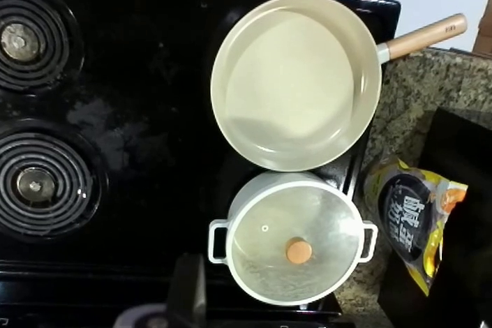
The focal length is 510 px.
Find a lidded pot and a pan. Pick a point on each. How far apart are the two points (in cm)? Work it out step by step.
Lidded pot: pixel (282, 266), depth ~ 91.7 cm
Pan: pixel (296, 79), depth ~ 86.4 cm
Offset across the image ~ 32.2 cm
Depth offset = 91.7 - 86.4 = 5.3 cm
Distance = sqrt(offset across the image**2 + depth offset**2) = sqrt(32.2**2 + 5.3**2) = 32.6 cm
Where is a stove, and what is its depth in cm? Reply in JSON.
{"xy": [149, 113], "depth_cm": 87.1}
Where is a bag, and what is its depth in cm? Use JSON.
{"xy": [407, 211], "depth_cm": 88.1}
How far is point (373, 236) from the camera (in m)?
0.917
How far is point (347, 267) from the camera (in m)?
0.912
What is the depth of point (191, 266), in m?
0.150
